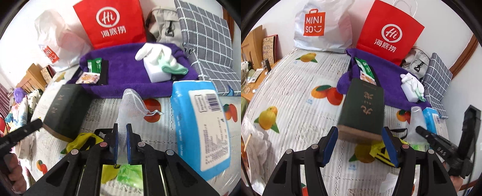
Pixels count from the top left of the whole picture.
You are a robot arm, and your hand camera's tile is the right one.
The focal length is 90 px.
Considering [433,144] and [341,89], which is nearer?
[433,144]

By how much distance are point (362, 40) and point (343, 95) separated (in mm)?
261

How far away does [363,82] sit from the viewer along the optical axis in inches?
7.53

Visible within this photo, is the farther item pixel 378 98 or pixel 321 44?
pixel 321 44

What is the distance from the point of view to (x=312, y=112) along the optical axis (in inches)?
7.23

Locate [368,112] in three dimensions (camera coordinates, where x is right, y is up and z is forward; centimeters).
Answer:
(1.4, -1.4, 15.7)

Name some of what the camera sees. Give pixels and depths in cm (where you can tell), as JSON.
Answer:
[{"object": "red paper bag", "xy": [390, 31], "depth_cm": 26.3}, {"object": "fruit-print bedspread", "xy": [293, 93], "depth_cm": 18.7}, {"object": "white shopping bag", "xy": [322, 25]}, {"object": "dark green book", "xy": [363, 110], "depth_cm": 15.6}]

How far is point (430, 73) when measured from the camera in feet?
1.055

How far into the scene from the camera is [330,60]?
291 mm

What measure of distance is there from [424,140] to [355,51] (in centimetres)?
36.4

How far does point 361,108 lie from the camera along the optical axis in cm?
15.7

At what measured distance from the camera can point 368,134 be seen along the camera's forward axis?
13.8 cm

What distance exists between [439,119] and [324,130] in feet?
1.218

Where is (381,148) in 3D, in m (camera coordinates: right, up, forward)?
(0.044, -0.090, 0.172)

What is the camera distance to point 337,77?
10.19 inches

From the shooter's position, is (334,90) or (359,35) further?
(359,35)

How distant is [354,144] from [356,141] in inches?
0.87

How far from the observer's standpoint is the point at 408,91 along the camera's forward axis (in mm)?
307
